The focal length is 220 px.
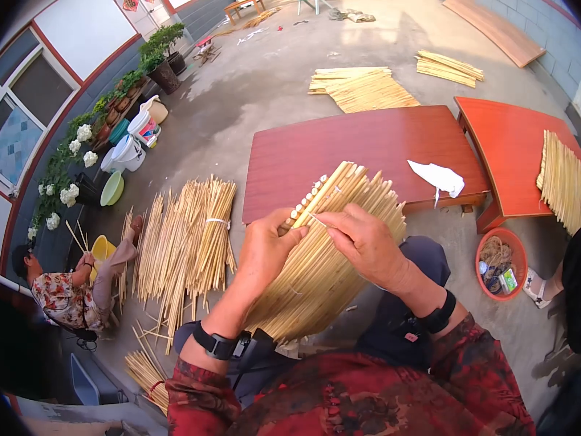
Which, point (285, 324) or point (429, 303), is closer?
point (429, 303)

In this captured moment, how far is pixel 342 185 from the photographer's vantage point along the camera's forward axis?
1.025ft

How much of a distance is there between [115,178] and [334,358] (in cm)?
214.8

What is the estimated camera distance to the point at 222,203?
1019 millimetres

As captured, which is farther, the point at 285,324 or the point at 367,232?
the point at 285,324

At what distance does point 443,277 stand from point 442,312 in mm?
172

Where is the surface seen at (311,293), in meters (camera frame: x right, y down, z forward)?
(0.046, 0.168, 0.479)

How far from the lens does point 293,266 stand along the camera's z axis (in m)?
0.373

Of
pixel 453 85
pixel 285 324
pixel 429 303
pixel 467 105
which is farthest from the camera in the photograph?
pixel 453 85

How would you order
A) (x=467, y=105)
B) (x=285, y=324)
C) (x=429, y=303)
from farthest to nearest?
(x=467, y=105) > (x=285, y=324) > (x=429, y=303)

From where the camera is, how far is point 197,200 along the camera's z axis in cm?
108.8

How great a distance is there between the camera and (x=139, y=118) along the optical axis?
1.545m

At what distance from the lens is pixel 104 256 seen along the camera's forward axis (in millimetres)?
1162

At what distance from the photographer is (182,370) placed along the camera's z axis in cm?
22.8

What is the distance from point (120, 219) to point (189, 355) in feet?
6.033

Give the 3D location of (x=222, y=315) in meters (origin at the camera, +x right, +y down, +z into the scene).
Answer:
(-0.086, 0.122, 0.252)

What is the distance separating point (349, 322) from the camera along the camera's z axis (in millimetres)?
713

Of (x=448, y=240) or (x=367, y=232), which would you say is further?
(x=448, y=240)

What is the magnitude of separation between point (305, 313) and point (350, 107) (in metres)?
1.021

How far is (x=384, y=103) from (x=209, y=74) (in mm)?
1815

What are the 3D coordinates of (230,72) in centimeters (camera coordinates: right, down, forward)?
(-56.2, -133.0, 168.7)

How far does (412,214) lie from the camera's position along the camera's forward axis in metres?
0.798

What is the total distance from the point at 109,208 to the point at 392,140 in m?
2.337
